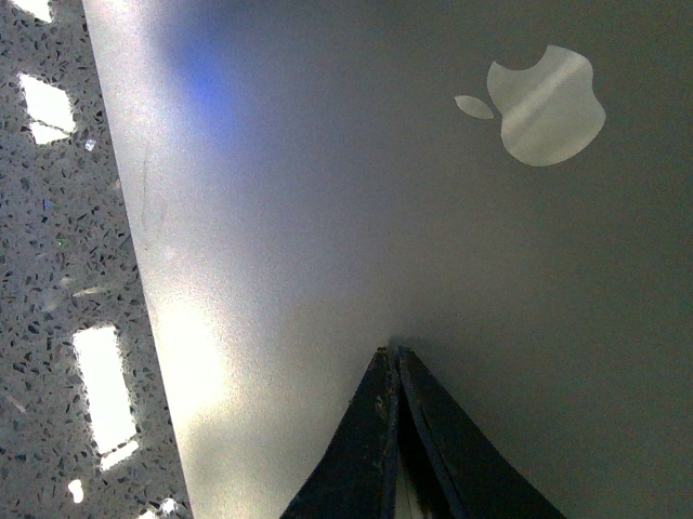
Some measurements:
Check whether the width of the logo is under 0.4 in. True or false?
false

What distance is the logo from the camera at?
4.3 in

Give me the depth of the lid.
4.2 in

Measure the lid @ (326, 216) to the logo @ (541, 103), straight line.
2.5 in

